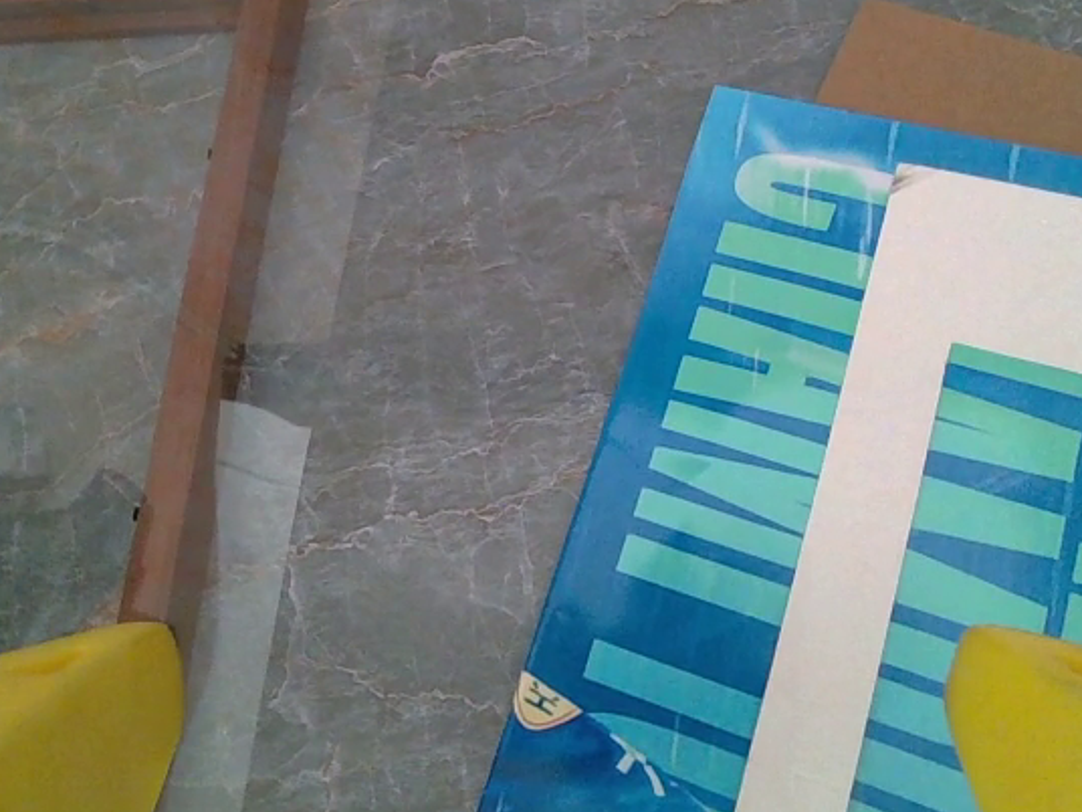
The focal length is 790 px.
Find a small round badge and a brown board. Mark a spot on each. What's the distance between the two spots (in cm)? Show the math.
Small round badge: pixel (546, 701), depth ~ 20.7 cm
Brown board: pixel (980, 71), depth ~ 23.5 cm
Gap across the image ~ 21.9 cm
Depth gap = 23.5 - 20.7 = 2.8 cm
Distance = sqrt(gap across the image**2 + depth gap**2) = sqrt(21.9**2 + 2.8**2) = 22.1 cm
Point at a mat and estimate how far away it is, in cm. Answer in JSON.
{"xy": [959, 293], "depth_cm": 21.8}
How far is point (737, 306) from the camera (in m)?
0.227
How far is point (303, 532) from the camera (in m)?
0.233
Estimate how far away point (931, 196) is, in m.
0.226
